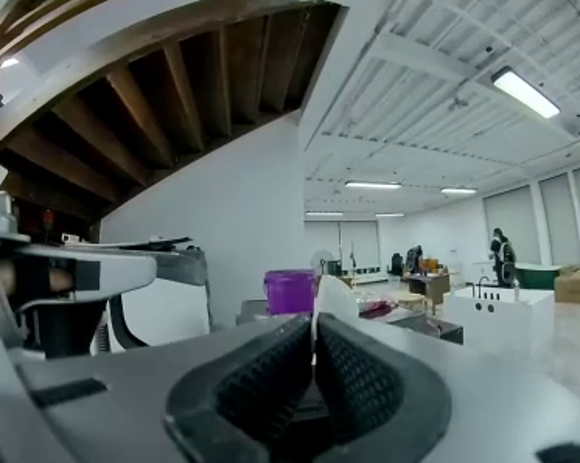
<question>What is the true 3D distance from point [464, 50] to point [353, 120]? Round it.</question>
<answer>approximately 142 cm</answer>
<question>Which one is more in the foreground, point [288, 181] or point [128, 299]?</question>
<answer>point [128, 299]</answer>
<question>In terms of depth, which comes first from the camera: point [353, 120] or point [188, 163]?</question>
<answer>point [188, 163]</answer>
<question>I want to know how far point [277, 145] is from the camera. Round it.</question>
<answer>approximately 217 cm</answer>
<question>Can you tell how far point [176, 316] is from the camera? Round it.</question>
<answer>approximately 72 cm</answer>
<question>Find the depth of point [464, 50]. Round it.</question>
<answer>approximately 127 cm</answer>
